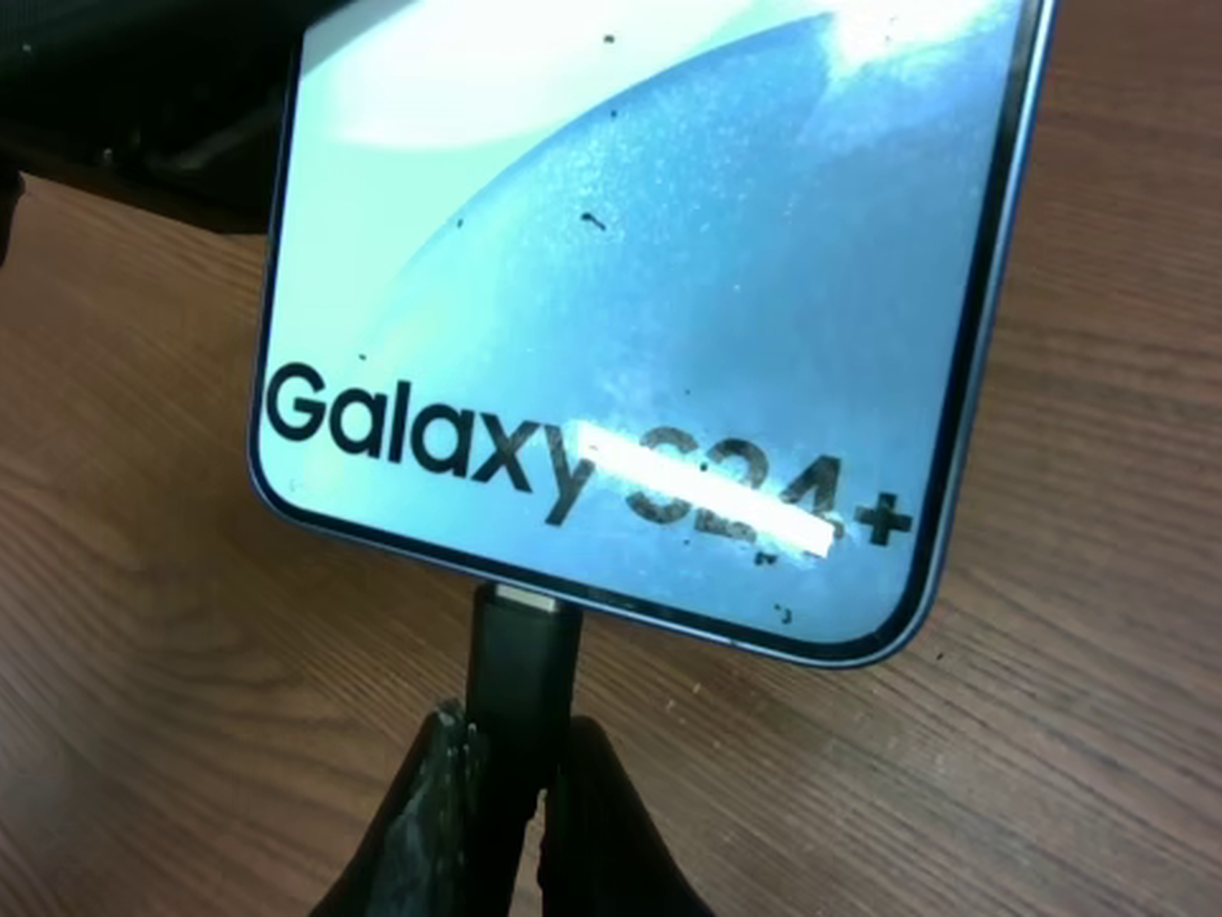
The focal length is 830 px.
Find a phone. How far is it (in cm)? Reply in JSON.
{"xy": [640, 225], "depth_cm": 7.5}
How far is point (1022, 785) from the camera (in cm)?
24.9
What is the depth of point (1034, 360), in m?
0.307
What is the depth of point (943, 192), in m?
0.066
